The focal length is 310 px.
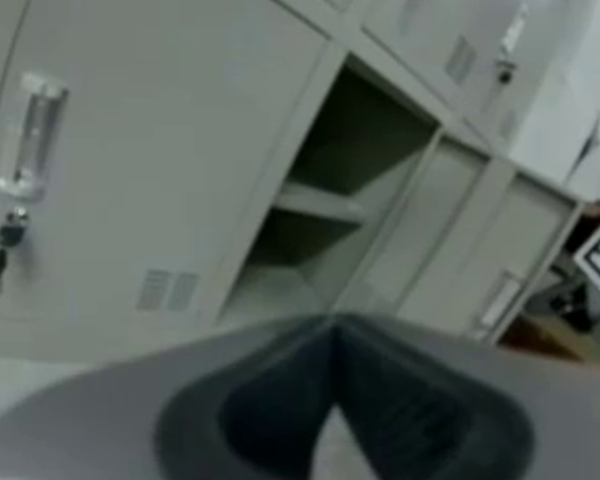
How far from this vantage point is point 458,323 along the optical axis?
1.562 feet

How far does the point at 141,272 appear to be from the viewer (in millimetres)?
345

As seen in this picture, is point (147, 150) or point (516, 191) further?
point (516, 191)

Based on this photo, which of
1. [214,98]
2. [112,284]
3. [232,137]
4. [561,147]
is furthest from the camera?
[561,147]

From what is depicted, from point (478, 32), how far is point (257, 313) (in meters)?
0.599

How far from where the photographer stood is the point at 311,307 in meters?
0.628

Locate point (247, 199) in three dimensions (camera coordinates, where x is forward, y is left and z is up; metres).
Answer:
(0.357, 0.061, 0.045)

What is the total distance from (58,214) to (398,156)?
515mm

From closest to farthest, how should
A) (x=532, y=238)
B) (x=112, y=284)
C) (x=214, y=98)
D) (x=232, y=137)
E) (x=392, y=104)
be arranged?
(x=214, y=98)
(x=232, y=137)
(x=112, y=284)
(x=532, y=238)
(x=392, y=104)

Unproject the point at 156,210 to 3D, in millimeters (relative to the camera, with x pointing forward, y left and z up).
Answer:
(309, 147, 26)

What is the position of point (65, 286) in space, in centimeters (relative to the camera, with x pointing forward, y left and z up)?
(30.8, 25.3, -6.1)

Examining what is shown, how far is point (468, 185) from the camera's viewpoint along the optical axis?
0.446 metres

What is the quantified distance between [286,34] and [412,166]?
348mm

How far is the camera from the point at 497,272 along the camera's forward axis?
1.427ft

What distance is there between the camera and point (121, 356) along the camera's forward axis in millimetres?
408

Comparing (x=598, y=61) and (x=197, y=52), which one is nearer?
(x=197, y=52)

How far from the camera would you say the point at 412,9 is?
29.8cm

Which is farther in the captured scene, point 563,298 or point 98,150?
point 563,298

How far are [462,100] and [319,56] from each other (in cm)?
30.6

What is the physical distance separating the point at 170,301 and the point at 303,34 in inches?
13.77

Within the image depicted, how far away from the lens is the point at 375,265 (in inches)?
22.20

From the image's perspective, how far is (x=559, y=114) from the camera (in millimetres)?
584

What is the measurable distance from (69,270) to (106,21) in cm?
24.6
